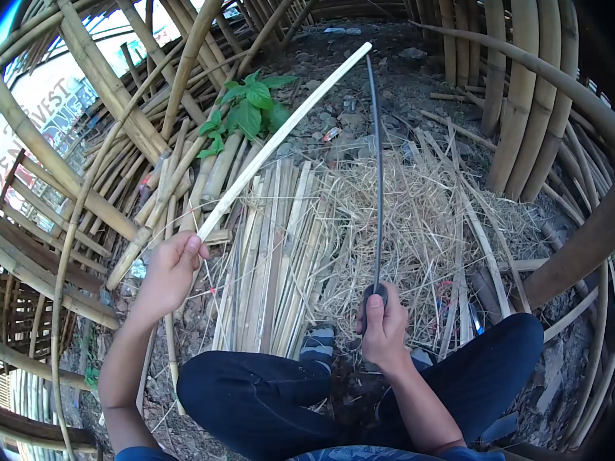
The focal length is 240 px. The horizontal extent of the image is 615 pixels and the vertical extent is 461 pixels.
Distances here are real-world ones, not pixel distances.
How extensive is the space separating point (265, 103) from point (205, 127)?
1.236 feet

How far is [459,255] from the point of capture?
24.86 inches

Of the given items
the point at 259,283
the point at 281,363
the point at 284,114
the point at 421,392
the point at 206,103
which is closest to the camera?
the point at 421,392

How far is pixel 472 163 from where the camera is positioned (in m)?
0.85

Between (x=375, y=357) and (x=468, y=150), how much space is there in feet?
3.49

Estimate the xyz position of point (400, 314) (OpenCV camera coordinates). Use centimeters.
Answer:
(12.2, 10.9, 27.8)

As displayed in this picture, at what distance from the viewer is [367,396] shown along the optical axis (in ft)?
1.82

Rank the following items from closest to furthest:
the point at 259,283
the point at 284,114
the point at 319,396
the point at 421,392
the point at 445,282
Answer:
1. the point at 421,392
2. the point at 319,396
3. the point at 445,282
4. the point at 259,283
5. the point at 284,114

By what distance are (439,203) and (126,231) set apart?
4.761ft

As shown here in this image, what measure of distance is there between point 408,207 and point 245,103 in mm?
870

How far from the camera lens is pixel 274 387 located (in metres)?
0.33

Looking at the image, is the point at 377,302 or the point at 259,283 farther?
the point at 259,283

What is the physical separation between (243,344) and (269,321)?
11.8cm

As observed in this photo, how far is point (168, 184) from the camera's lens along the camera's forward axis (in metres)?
0.96

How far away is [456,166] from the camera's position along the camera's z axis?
0.74m

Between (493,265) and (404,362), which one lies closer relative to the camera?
(404,362)

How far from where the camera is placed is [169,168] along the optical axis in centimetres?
103.9

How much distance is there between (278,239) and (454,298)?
0.61 metres

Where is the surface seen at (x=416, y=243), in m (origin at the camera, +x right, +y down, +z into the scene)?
(0.343, 0.038, 0.689)

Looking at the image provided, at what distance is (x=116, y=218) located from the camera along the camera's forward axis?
0.95 m

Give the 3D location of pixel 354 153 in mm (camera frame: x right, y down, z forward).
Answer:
(218, -354, 1039)

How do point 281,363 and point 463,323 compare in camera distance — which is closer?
point 281,363

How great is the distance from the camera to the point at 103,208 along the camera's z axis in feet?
2.89
